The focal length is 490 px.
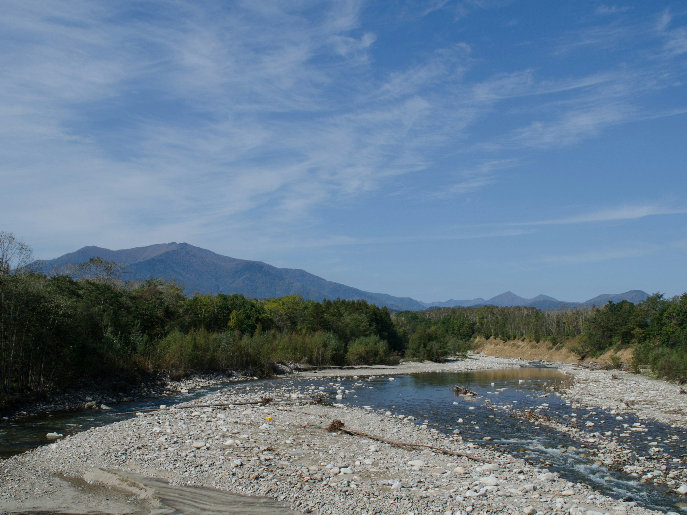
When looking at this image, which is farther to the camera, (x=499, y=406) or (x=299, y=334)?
(x=299, y=334)

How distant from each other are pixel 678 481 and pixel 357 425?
1161 centimetres

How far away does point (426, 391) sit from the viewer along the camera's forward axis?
1570 inches

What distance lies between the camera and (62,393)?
98.1ft

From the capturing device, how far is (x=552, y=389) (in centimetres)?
4161

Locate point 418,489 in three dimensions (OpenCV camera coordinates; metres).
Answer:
(1.94, 6.12, 12.74)

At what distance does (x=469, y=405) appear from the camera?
3074cm

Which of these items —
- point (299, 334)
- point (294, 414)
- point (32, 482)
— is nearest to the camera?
point (32, 482)

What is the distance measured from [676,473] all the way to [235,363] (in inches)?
1683

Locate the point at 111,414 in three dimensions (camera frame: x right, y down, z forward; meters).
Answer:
(-12.82, 8.69, 26.07)

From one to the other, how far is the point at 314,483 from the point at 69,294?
2840cm

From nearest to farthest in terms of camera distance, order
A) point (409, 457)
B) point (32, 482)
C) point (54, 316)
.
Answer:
point (32, 482), point (409, 457), point (54, 316)

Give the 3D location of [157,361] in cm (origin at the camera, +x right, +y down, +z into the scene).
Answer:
(-1626, 908, 4139)

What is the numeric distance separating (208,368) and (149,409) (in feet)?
67.8

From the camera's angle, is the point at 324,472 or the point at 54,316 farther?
the point at 54,316

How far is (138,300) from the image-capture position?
4869cm

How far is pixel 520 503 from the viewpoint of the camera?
38.6 ft

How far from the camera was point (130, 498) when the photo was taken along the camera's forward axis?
12.4 m

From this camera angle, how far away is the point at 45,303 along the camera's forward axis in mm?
28565

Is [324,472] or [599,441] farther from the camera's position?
[599,441]

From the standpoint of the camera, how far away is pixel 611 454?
18070 mm

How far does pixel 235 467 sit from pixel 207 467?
0.90m

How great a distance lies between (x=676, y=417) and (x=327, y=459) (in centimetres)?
2180
